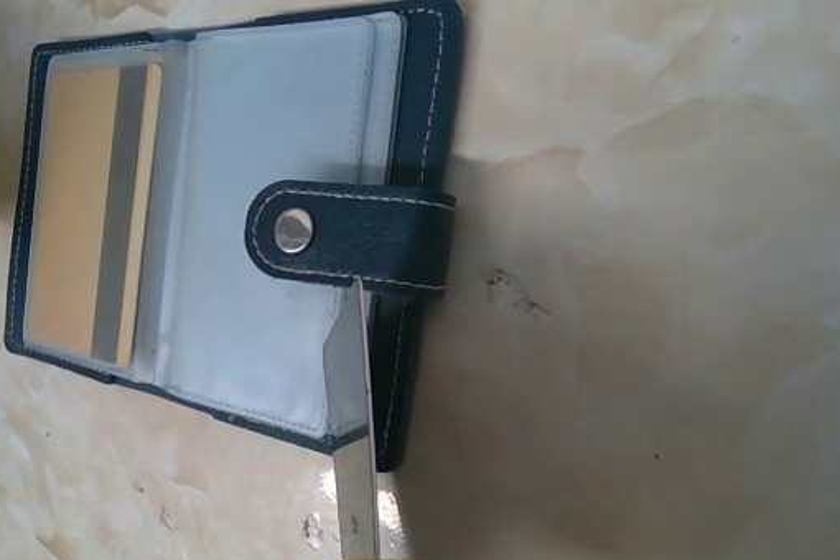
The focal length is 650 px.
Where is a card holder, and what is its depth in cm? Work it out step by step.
Position in the image: (172, 144)
Edges: (212, 413), (255, 21)
Apparent span = √((255 − 212)² + (413 − 21)²) = 394 px
Real span ≈ 10.0 cm
Depth = focal length × real span / apparent span = 650 × 10.0 / 394 = 16.5 cm
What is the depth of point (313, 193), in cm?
13.6
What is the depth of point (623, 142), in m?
0.121
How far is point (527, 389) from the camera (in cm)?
13.2
